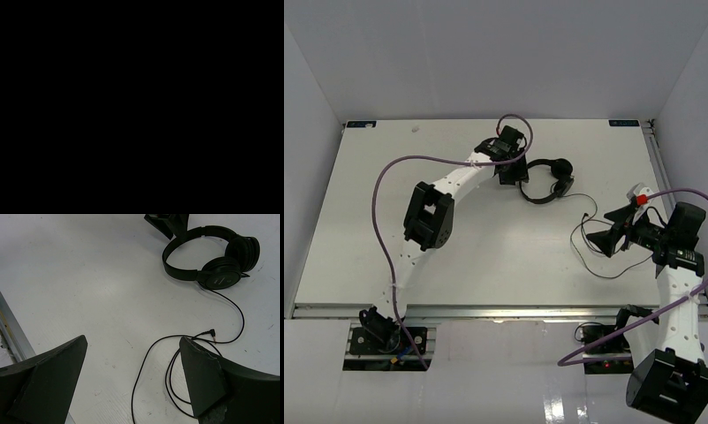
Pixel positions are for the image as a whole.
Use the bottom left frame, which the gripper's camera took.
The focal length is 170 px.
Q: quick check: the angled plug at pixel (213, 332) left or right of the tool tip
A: Right
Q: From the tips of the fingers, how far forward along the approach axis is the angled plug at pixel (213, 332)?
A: 10.1cm
